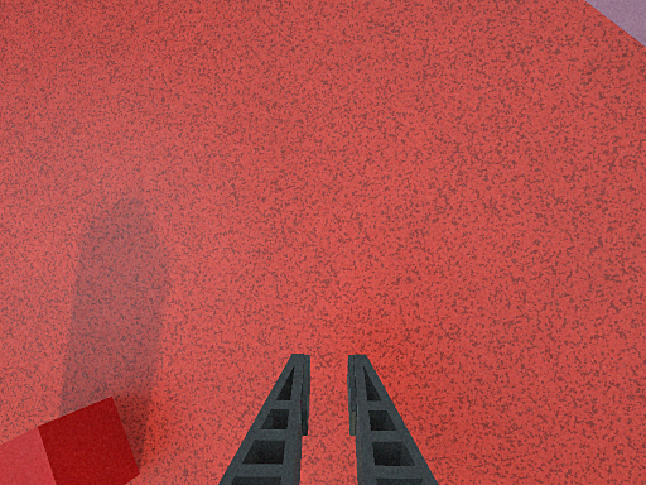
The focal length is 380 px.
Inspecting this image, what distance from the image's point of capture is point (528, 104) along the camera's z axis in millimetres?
171

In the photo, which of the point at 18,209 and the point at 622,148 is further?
the point at 18,209

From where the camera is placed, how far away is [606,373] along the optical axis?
15.4 centimetres

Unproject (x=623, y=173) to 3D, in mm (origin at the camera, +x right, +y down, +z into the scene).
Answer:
(128, -29, 161)

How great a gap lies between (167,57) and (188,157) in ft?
0.196

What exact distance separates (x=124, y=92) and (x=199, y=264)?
108 millimetres

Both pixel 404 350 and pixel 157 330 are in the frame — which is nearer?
pixel 404 350

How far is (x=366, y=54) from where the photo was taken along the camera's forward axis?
0.616 feet

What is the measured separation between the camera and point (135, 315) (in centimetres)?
19.5

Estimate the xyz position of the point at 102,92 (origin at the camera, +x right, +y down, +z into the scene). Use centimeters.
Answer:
(-12.5, -8.5, 21.4)

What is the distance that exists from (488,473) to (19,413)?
0.236m

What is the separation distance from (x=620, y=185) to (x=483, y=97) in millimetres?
69

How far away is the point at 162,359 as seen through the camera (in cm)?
19.0

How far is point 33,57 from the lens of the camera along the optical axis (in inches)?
8.87

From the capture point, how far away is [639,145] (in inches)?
6.35

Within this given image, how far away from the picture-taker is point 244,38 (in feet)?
0.659

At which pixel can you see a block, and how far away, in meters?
[71,451], 0.160 meters
